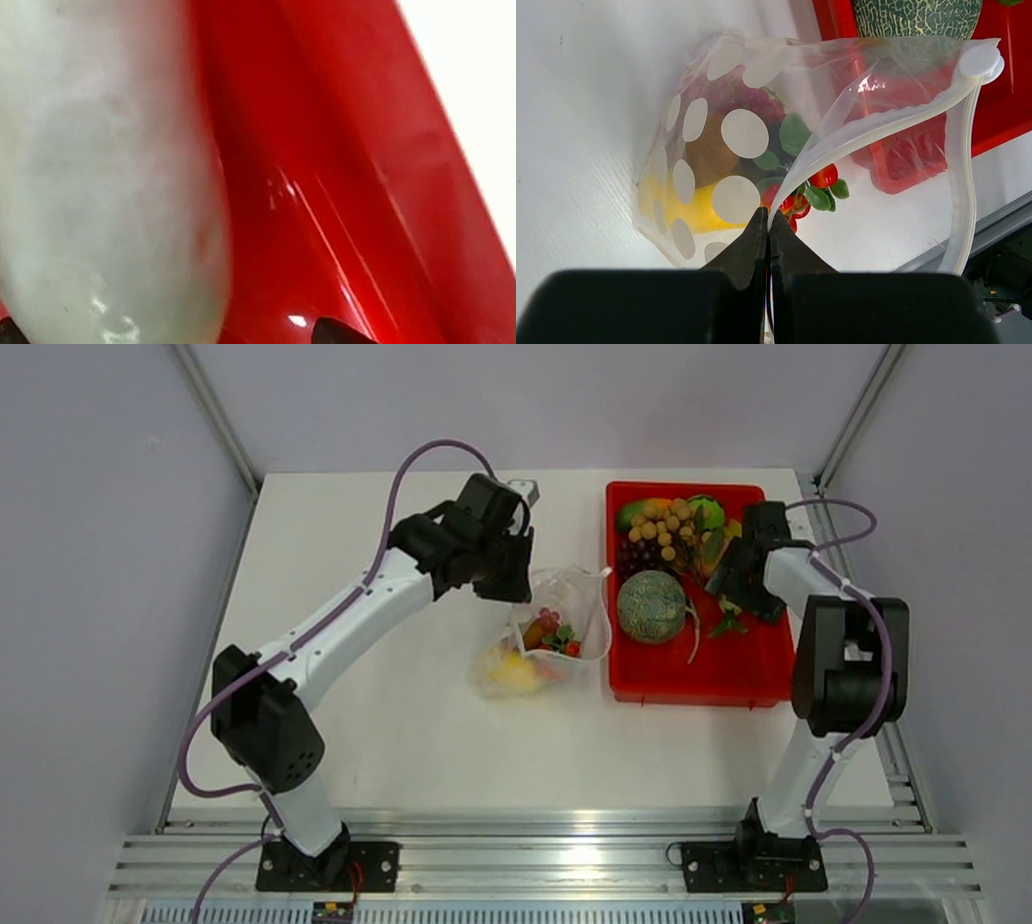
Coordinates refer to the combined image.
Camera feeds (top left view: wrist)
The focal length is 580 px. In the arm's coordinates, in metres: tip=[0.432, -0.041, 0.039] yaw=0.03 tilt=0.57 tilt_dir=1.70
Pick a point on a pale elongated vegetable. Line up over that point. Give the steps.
Pale elongated vegetable: at (83, 147)
Where the gripper would land: (167, 332)
Offset right in the image ~ -0.012 m
Offset up in the image ~ 0.050 m
Image right, in the arm's axes = (cos(yaw), sin(yaw)) = (cos(0.03), sin(0.03)) = (1.000, 0.030)
Image up, in the arm's axes = (-sin(yaw), cos(yaw)) = (-0.030, 1.000)
Move = offset right * image right + offset up * image up = -0.012 * (1.000, 0.030) + 0.050 * (-0.030, 1.000) = (-0.013, 0.050) m
Target = tip + move = (0.432, -0.041) + (-0.013, 0.050) = (0.419, 0.009) m
Length of the move = sqrt((-0.013)**2 + 0.050**2) = 0.052 m
Lined up before the move (within 0.02 m)? 0.052 >= 0.02, so no
